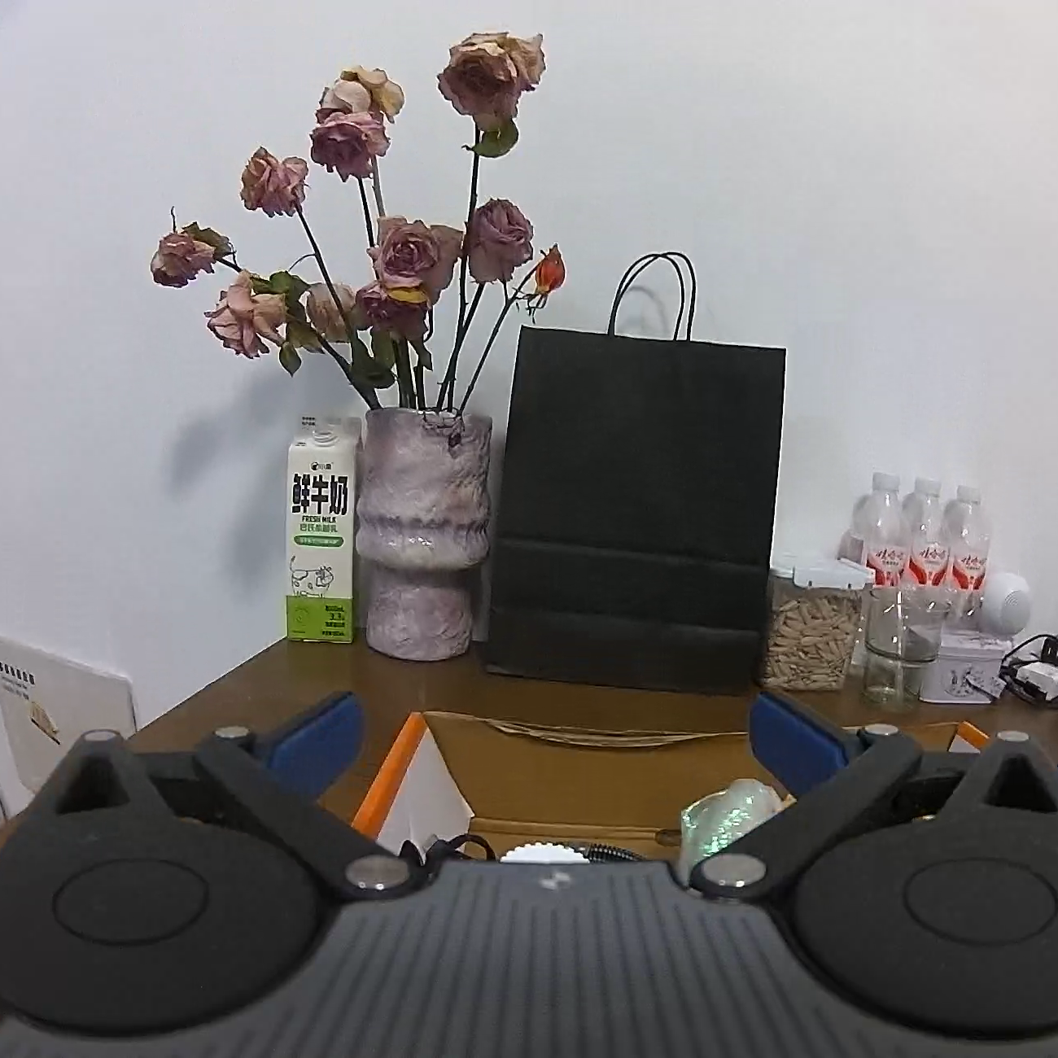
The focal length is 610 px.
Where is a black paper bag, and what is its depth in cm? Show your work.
Pixel: (636, 522)
Edges: (506, 456), (775, 482)
Size in pixels = √((775 − 506)² + (482 − 456)²) = 270 px
Actual size ≈ 25.4 cm
Distance from the camera = focal length × actual size / size in pixels = 610 × 25.4 / 270 = 57.4 cm
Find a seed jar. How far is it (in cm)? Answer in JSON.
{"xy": [811, 631], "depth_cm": 56.3}
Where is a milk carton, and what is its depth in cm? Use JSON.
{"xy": [321, 538], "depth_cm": 59.5}
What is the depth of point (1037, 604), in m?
0.646
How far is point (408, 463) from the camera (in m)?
0.553
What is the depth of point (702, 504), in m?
0.552
